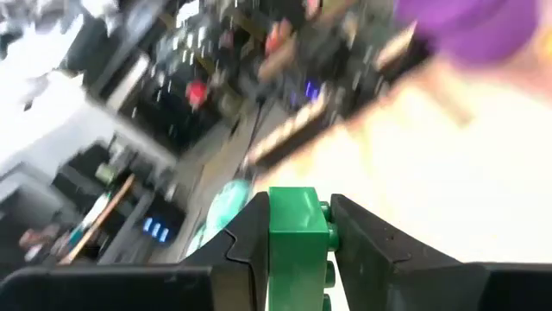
pixel column 53, row 248 range from camera: 3063 millimetres.
distance to pixel column 23, row 138 minus distance to pixel column 316, row 65: 3234 millimetres.
farther object (pixel column 467, row 210 | pixel column 506, row 15): Pixel column 506, row 15.
depth to pixel column 367, row 167: 440 millimetres.
pixel column 108, row 204 depth: 3347 millimetres.
straight-line distance pixel column 53, row 248 to pixel column 23, row 138: 1730 millimetres.
